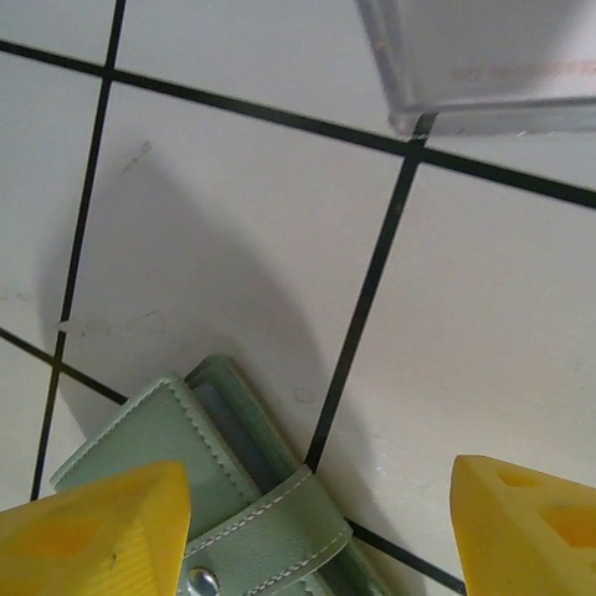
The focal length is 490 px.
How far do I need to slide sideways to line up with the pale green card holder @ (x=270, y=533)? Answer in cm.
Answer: 1.1 cm left
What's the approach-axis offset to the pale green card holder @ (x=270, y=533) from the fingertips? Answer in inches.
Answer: 0.6 in
